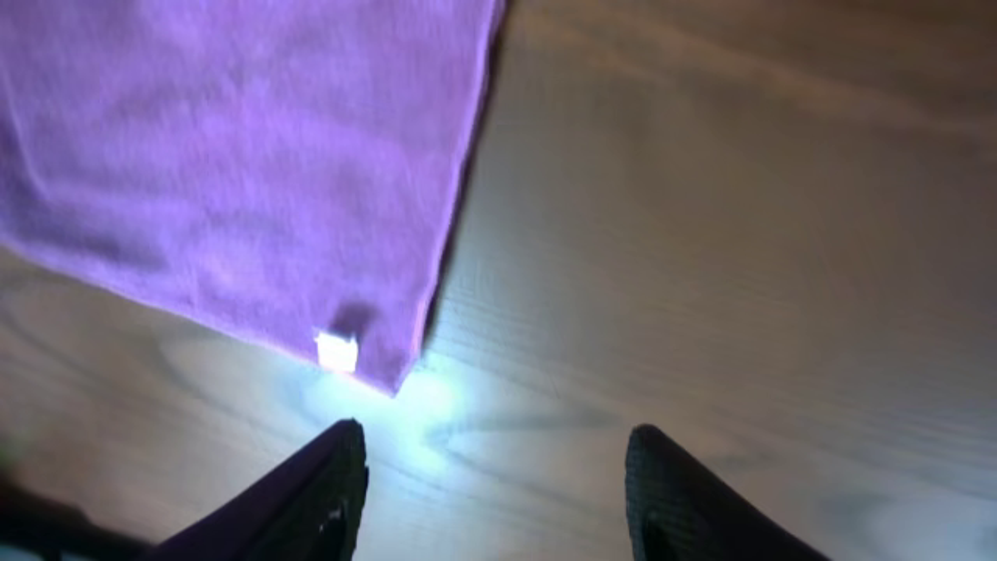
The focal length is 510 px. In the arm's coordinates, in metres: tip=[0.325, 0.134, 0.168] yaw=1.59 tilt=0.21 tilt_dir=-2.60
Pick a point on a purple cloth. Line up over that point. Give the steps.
Purple cloth: at (237, 131)
Where the gripper would land: (532, 262)
Gap right in the image ≈ -0.161 m
Gap up in the image ≈ 0.067 m
Image right, in the arm's axes = (cos(yaw), sin(yaw)) = (cos(1.59), sin(1.59)) = (-0.019, 1.000)
Image up, in the arm's axes = (-sin(yaw), cos(yaw)) = (-1.000, -0.019)
Move = gap right × image right + gap up × image up = -0.161 × (-0.019, 1.000) + 0.067 × (-1.000, -0.019) = (-0.064, -0.162) m
Target = tip + move = (0.325, 0.134) + (-0.064, -0.162) = (0.261, -0.028) m
Length of the move = √((-0.064)² + (-0.162)²) = 0.174 m
Already lined up (within 0.02 m)? 0.174 ≥ 0.02, so no
